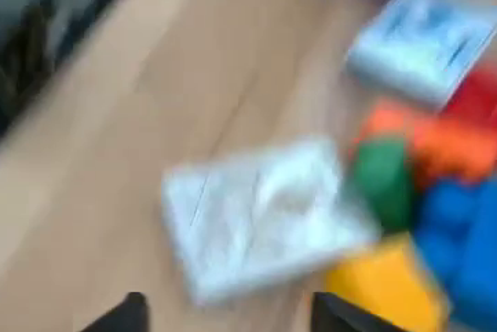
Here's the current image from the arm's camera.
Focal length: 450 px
For the card box seen at x=273, y=232, what's the left/right correction for the gripper?
right: 3.1 cm
tcp to the card box seen at x=273, y=232 along the approach axis, how far
around 10.2 cm
